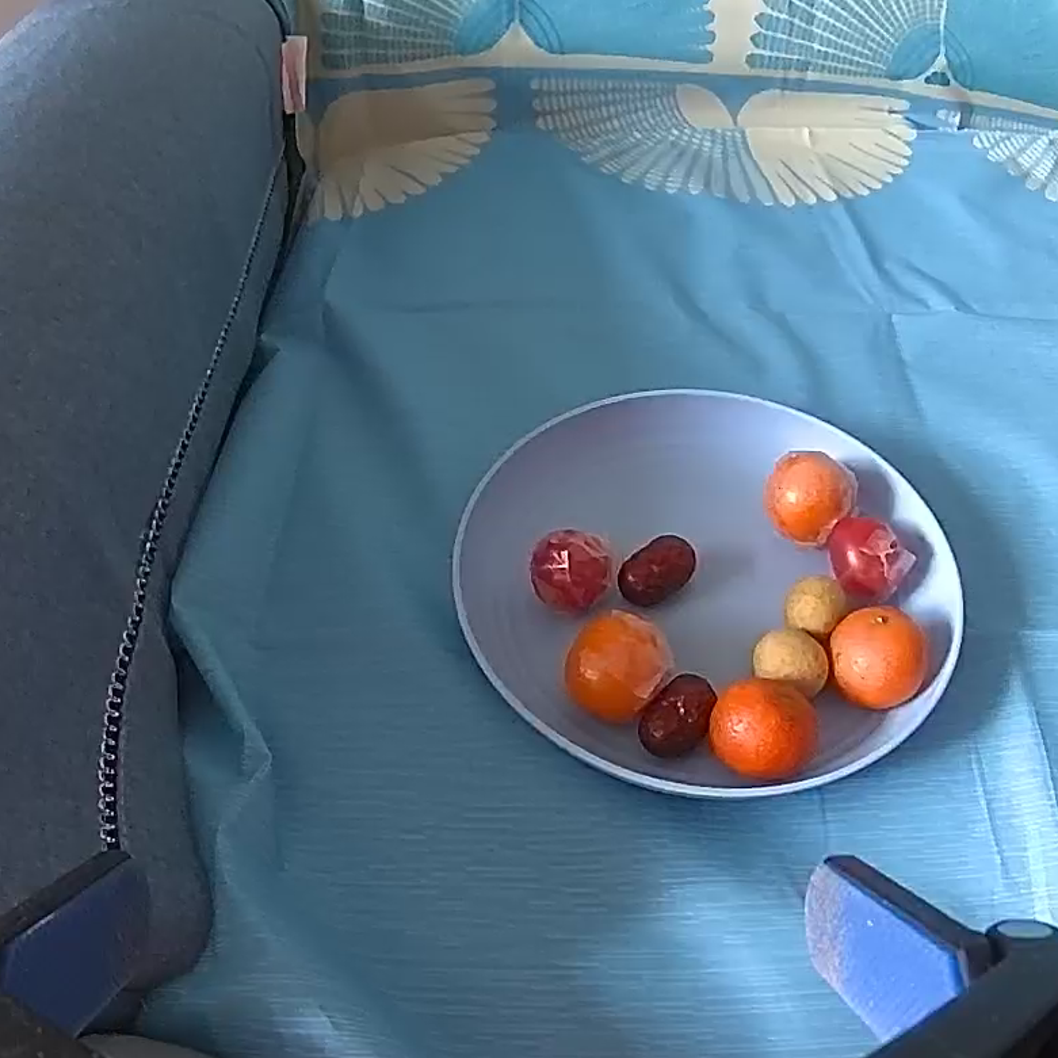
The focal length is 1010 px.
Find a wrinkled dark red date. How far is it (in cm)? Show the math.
Position in the image: (660, 568)
Endpoints: (622, 592), (693, 547)
Size in the image = √((693 - 622)² + (592 - 547)²) = 84 px
Physical size ≈ 3.4 cm
Distance = focal length · physical size / size in the image = 1010 · 3.4 / 84 = 40.9 cm
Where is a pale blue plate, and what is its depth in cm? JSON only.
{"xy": [637, 470], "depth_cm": 42.6}
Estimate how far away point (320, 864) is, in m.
0.330
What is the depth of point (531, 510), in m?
0.408
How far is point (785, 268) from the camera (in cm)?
53.0
